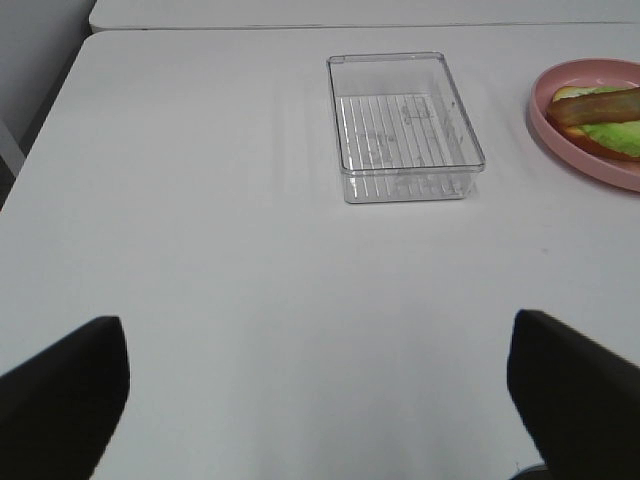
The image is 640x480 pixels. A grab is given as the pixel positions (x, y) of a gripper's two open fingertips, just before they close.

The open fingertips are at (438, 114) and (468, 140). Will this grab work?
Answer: No

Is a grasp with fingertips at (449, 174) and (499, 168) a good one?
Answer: No

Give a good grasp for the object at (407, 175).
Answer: [[429, 136], [474, 117]]

